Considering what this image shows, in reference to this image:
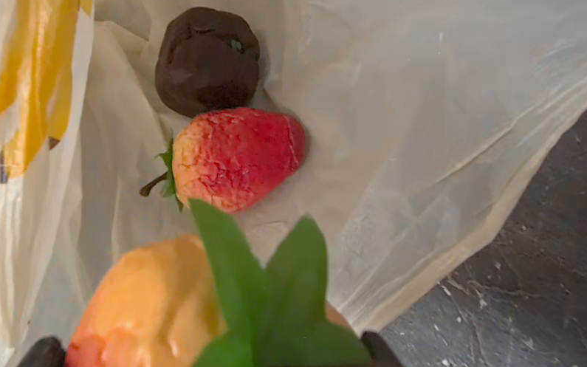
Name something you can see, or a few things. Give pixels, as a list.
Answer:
- plastic bag [396,9]

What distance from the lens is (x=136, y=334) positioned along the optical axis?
8.4cm

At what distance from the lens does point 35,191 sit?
14.3cm

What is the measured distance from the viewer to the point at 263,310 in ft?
0.28

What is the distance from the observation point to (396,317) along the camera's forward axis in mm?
252

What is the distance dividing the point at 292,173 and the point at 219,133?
0.144 ft

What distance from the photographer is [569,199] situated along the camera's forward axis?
239mm

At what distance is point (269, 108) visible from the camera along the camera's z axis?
0.30m

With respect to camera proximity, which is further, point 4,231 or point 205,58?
point 205,58

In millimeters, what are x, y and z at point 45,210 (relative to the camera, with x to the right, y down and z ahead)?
(-79, 8, 150)

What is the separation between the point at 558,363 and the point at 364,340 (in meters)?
0.17

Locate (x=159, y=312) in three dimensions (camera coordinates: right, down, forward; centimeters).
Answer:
(-2.3, 2.0, 8.5)

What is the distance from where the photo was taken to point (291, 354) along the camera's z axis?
8.6 cm

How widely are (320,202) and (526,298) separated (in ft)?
0.32

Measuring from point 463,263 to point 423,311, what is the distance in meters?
0.03

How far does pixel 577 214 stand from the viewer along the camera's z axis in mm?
237
